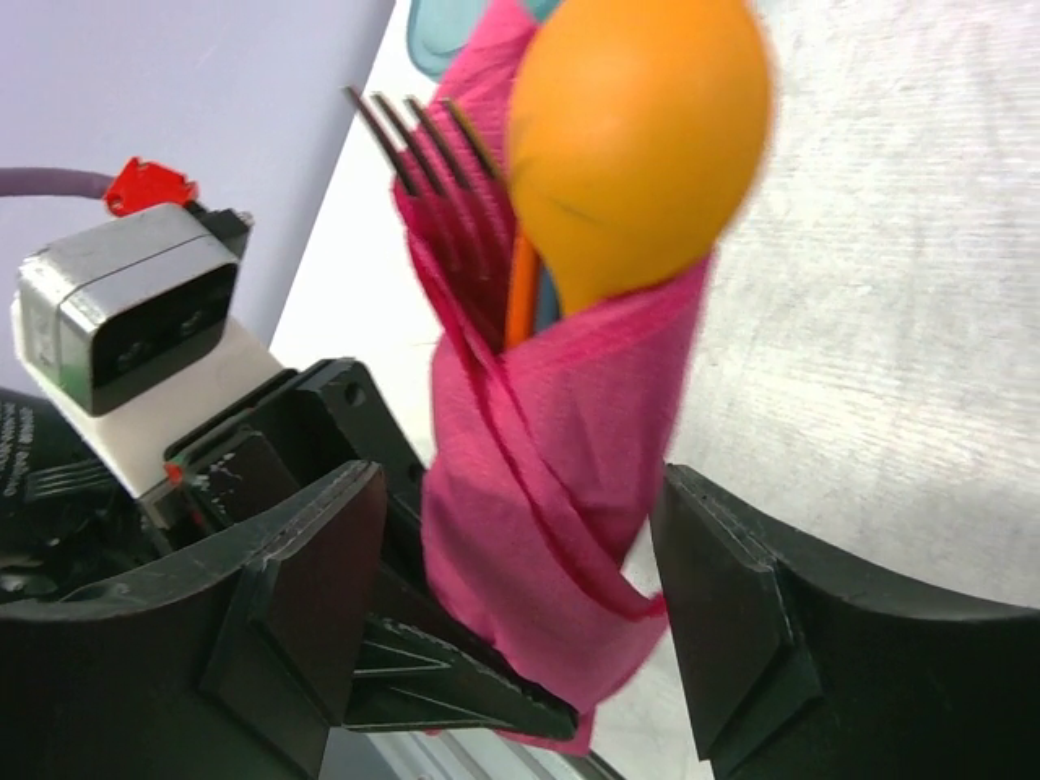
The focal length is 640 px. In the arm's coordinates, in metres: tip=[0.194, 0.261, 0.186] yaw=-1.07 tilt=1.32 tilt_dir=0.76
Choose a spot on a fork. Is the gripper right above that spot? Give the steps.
Fork: at (426, 155)
Going straight down, the gripper lands at: (504, 468)
Gap right in the image ~ 0.026 m (measured in the arm's xy plane; from this camera angle, the point appears left of the landing spot)
Gap up in the image ~ 0.046 m
Image right, in the arm's axes = (cos(yaw), sin(yaw)) = (cos(-1.07), sin(-1.07)) = (0.480, -0.877)
Image up, in the arm's axes = (-sin(yaw), cos(yaw)) = (0.877, 0.480)
Move = gap right * image right + gap up * image up = 0.026 * (0.480, -0.877) + 0.046 * (0.877, 0.480) = (0.053, -0.001) m
Goal = tip + move = (0.194, 0.261) + (0.053, -0.001) = (0.247, 0.260) m
Distance to move = sqrt(0.053**2 + (-0.001)**2) = 0.053 m
Lined up (within 0.02 m)? 0.053 >= 0.02, so no
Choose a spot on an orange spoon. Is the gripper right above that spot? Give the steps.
Orange spoon: at (642, 138)
Going straight down, the gripper lands at: (504, 468)
Gap right in the image ~ 0.070 m
Gap up in the image ~ 0.024 m
Image right, in the arm's axes = (cos(yaw), sin(yaw)) = (cos(-1.07), sin(-1.07)) = (0.480, -0.877)
Image up, in the arm's axes = (-sin(yaw), cos(yaw)) = (0.877, 0.480)
Move = gap right * image right + gap up * image up = 0.070 * (0.480, -0.877) + 0.024 * (0.877, 0.480) = (0.055, -0.050) m
Goal = tip + move = (0.194, 0.261) + (0.055, -0.050) = (0.249, 0.211) m
Distance to move = sqrt(0.055**2 + (-0.050)**2) = 0.074 m
Lined up (within 0.02 m)? 0.074 >= 0.02, so no
